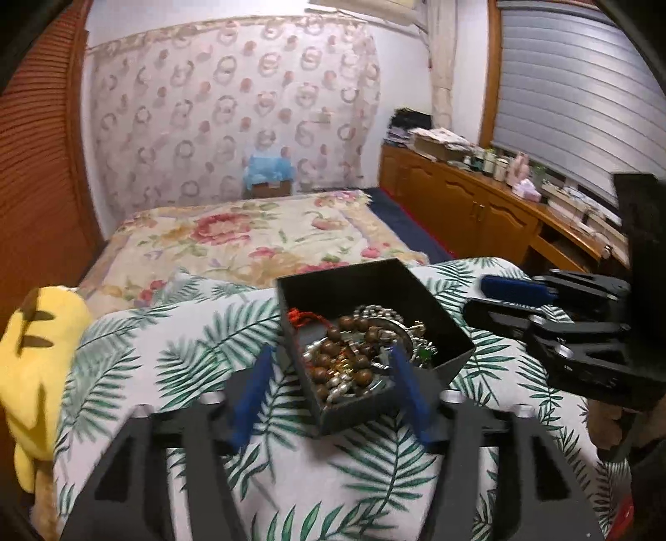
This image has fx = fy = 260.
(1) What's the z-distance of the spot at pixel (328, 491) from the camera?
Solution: about 13.3 centimeters
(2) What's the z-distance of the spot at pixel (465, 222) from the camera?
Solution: about 137.7 centimeters
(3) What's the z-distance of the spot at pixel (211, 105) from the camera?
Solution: about 134.7 centimeters
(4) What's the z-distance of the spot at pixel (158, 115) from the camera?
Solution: about 120.5 centimeters
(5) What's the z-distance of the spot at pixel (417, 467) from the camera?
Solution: about 14.8 centimeters
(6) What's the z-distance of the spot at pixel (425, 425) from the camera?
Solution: about 6.6 centimeters
